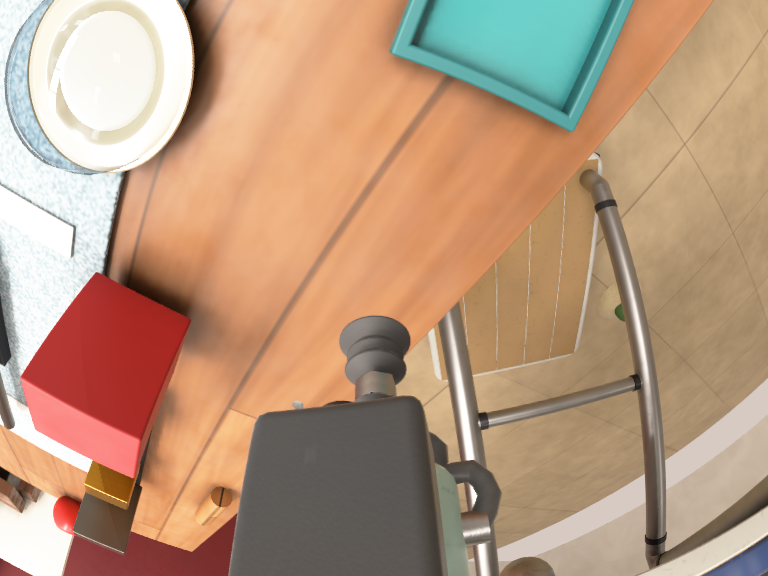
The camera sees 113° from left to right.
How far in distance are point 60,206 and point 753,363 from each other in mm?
3125

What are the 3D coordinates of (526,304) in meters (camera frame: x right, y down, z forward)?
(0.418, 0.048, 1.085)

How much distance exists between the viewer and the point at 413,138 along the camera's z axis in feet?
0.659

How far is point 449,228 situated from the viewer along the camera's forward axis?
23.6 cm

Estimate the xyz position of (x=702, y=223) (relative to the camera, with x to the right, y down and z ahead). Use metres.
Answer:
(1.178, -0.239, 1.083)

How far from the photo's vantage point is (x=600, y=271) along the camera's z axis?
1.199 metres

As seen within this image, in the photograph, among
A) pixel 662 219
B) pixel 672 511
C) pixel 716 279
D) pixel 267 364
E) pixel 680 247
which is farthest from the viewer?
pixel 672 511

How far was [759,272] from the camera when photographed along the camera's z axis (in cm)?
123.9

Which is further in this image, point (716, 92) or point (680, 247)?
point (680, 247)

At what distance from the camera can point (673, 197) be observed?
3.357ft

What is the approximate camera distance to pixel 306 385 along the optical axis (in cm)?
32.3

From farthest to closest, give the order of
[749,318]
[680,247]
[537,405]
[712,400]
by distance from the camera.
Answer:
[712,400] → [749,318] → [680,247] → [537,405]

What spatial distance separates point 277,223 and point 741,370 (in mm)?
2894

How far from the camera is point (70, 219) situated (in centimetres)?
20.6

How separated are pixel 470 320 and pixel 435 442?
1.045 metres

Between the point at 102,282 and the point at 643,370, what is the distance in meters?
0.910

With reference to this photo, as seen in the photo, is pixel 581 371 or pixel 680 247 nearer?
pixel 680 247

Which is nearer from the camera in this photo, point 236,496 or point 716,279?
point 236,496

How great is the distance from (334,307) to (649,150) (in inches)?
45.20

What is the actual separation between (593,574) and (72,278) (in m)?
5.172

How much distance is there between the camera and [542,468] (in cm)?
211.4

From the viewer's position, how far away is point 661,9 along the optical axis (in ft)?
0.476

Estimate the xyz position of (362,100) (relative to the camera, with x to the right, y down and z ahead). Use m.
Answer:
(-0.011, -0.098, 0.187)
